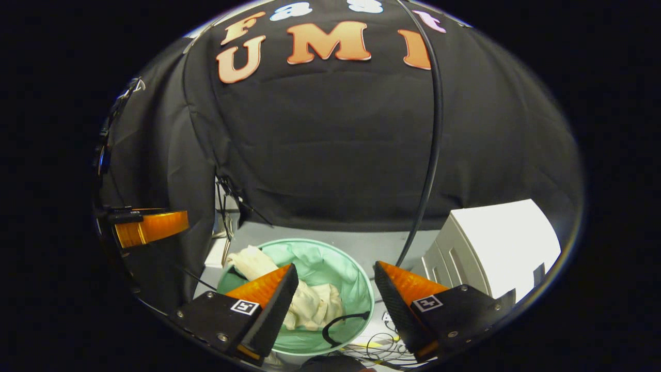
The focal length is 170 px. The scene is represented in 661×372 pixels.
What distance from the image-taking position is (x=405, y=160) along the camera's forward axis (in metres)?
0.760

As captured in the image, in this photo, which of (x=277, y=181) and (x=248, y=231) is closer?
(x=277, y=181)

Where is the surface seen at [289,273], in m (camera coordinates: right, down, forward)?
(-0.037, 0.083, 0.125)

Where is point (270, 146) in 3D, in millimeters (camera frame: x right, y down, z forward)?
(-312, -253, 777)

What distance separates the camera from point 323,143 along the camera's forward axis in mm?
747

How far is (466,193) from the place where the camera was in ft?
2.811

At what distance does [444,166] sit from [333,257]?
0.820m

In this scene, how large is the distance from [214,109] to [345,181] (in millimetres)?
920

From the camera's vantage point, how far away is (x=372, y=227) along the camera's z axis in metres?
1.032

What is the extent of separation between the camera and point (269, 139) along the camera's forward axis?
0.754 metres

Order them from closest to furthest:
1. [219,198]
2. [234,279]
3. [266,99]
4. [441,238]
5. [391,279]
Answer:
[391,279], [234,279], [441,238], [266,99], [219,198]

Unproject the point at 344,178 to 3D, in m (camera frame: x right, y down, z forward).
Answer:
(0.064, -0.068, 0.853)

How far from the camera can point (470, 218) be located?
1.096ft

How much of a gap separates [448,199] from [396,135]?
644 mm

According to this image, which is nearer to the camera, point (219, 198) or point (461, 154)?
point (461, 154)

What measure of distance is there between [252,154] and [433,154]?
0.841 meters

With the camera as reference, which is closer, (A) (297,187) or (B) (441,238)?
(B) (441,238)

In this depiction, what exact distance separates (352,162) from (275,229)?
0.736m

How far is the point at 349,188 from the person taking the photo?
88.7cm

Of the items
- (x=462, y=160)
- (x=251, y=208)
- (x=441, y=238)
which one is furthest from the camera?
(x=251, y=208)

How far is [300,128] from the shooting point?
71.1cm

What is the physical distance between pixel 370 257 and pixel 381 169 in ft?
1.918

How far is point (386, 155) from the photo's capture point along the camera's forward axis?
0.754 metres
